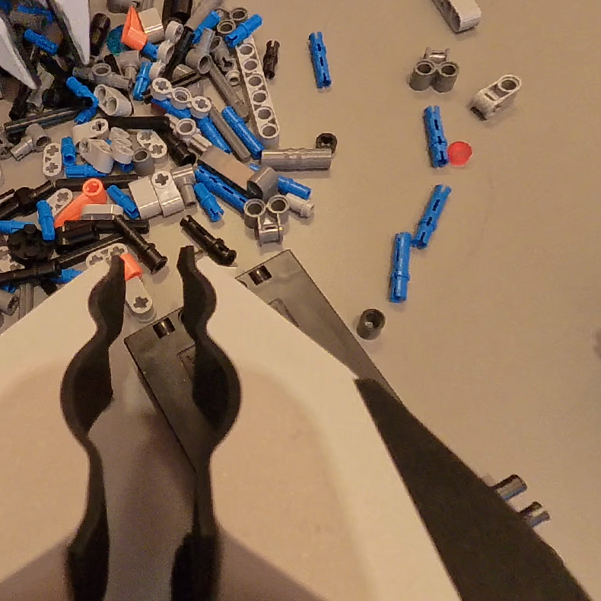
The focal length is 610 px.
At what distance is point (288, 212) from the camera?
221 mm

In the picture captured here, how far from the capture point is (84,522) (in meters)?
0.067

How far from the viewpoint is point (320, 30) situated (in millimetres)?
257

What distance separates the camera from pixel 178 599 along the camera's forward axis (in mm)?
166

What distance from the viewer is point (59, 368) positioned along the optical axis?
0.293ft

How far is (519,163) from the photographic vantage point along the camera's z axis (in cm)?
23.4

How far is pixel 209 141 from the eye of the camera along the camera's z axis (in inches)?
8.96
